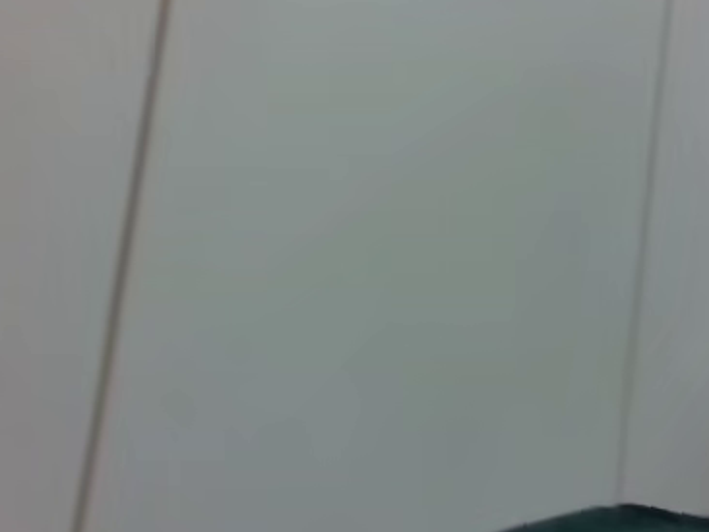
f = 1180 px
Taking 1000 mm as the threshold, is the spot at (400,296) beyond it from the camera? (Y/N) N
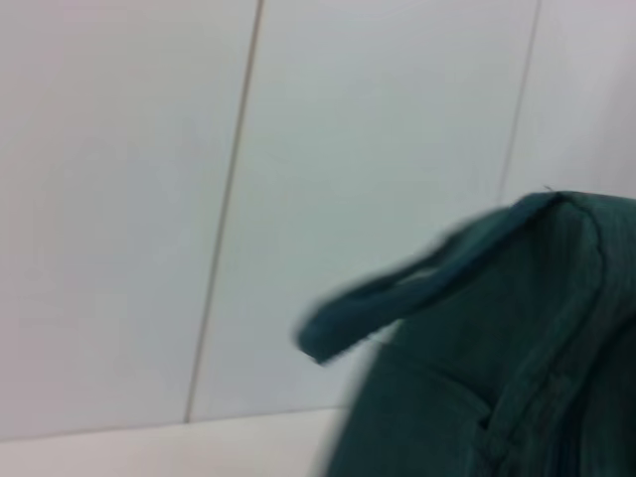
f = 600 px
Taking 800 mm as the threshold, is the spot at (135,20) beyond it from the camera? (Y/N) N
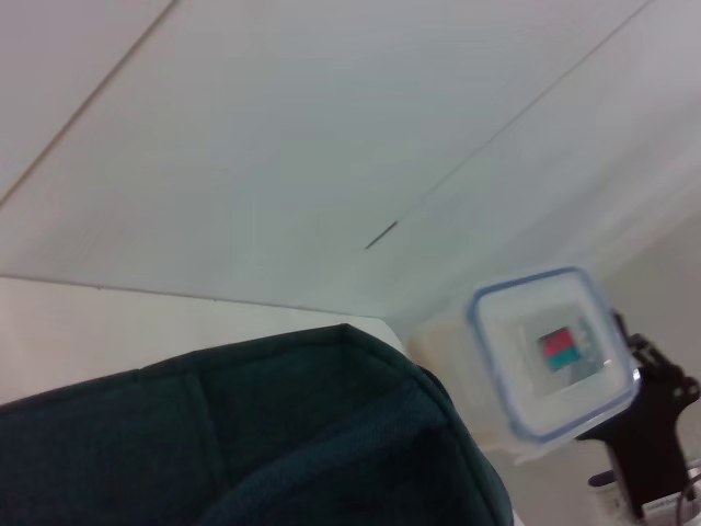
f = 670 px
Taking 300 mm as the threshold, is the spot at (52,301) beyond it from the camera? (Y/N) Y
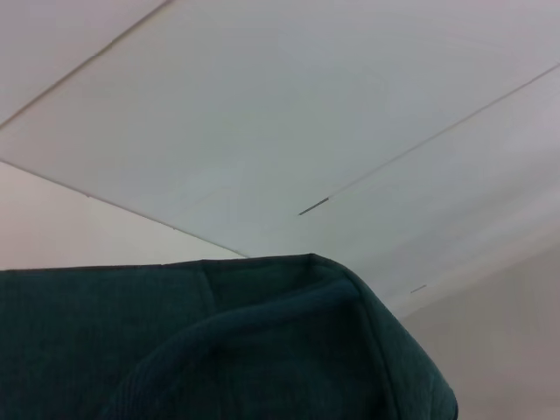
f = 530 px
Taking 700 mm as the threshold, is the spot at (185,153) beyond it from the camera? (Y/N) N
